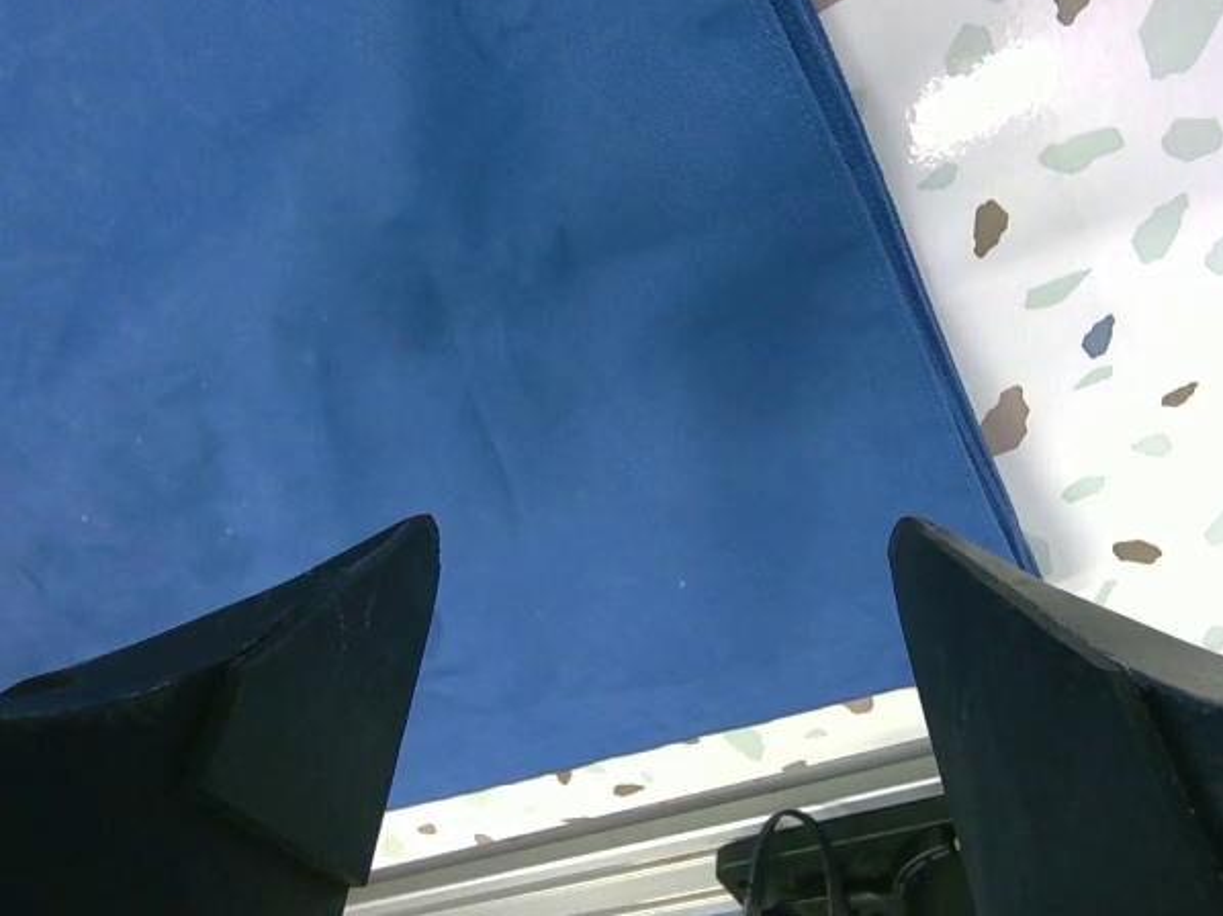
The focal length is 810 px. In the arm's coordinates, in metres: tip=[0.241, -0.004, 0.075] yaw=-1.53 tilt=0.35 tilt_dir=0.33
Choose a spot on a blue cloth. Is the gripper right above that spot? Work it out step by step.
Blue cloth: at (502, 236)
Where the gripper would land: (690, 388)
Error right in the picture ≈ -0.043 m
Error up in the picture ≈ 0.039 m
Picture right, in the arm's axes = (cos(yaw), sin(yaw)) = (cos(-1.53), sin(-1.53)) = (0.041, -0.999)
Picture up, in the arm's axes = (-sin(yaw), cos(yaw)) = (0.999, 0.041)
Move = error right × picture right + error up × picture up = -0.043 × (0.041, -0.999) + 0.039 × (0.999, 0.041) = (0.037, 0.045) m
Target = tip + move = (0.241, -0.004) + (0.037, 0.045) = (0.278, 0.041) m
Length of the move = √(0.037² + 0.045²) = 0.058 m
Lined up (within 0.02 m)? 0.058 ≥ 0.02, so no
